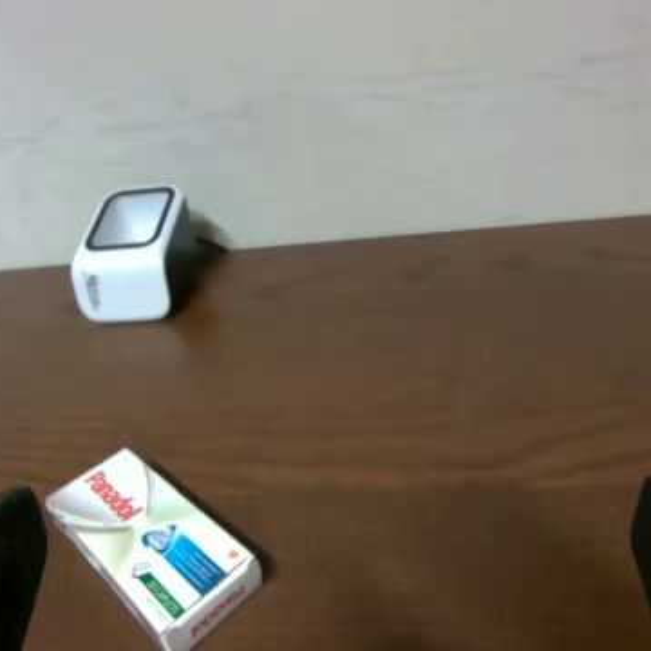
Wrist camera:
Q1. gripper left or right of the Panadol box at (176, 566)?
A1. Right

Q2. After the gripper moves 50 millimeters in its pointing direction, are the fingertips short of the point level with the Panadol box at (176, 566)?
A2. Yes

